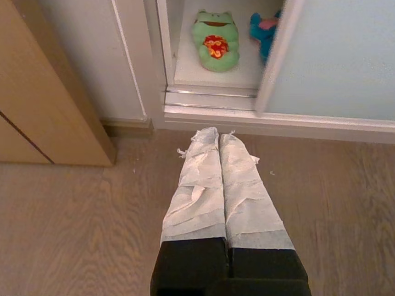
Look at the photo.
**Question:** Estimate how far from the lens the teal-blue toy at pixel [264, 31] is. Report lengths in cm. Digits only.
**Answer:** 78.4

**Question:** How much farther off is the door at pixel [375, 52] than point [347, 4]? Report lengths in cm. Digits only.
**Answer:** 8.7

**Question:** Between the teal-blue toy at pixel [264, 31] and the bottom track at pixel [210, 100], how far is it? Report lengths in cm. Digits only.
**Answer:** 22.9

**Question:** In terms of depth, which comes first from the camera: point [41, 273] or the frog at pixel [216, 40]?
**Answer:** point [41, 273]

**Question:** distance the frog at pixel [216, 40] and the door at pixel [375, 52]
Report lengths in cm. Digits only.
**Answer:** 36.1

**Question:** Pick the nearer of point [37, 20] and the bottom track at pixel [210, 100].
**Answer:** point [37, 20]

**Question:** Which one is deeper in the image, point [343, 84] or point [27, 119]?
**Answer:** point [343, 84]

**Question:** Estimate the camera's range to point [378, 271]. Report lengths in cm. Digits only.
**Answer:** 66.4

